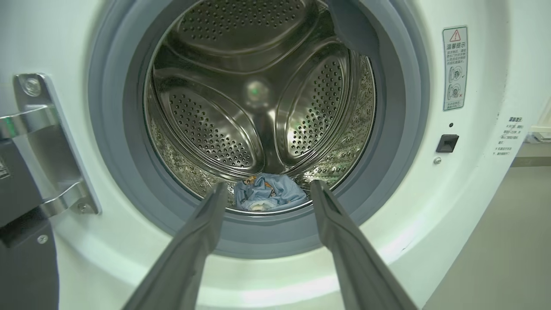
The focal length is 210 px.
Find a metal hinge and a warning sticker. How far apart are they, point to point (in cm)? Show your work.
Metal hinge: at (51, 142), depth ~ 16.2 cm
Warning sticker: at (454, 67), depth ~ 19.1 cm
Offset in the image plane ~ 35.3 cm
Depth offset = 19.1 - 16.2 = 2.9 cm
Straight-line distance = sqrt(offset in the image plane**2 + depth offset**2) = sqrt(35.3**2 + 2.9**2) = 35.4 cm
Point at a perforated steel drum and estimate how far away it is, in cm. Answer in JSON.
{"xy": [258, 86], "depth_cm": 47.7}
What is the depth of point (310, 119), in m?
0.513
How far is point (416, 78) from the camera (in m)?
0.189
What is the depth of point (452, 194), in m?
0.251
